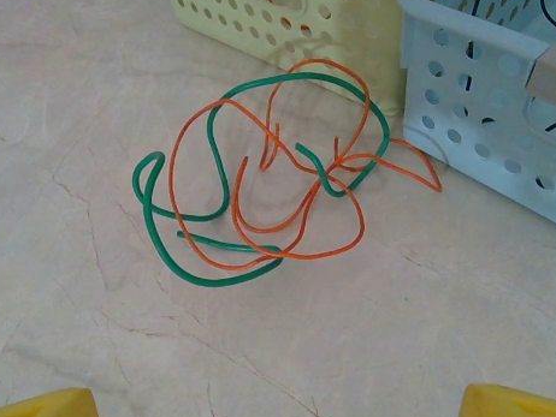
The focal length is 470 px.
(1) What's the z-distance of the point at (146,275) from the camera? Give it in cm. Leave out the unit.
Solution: 22.3
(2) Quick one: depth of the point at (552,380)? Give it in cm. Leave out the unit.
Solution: 17.2
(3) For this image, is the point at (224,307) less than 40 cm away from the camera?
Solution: Yes.
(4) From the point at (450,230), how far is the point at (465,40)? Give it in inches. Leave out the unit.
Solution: 3.3
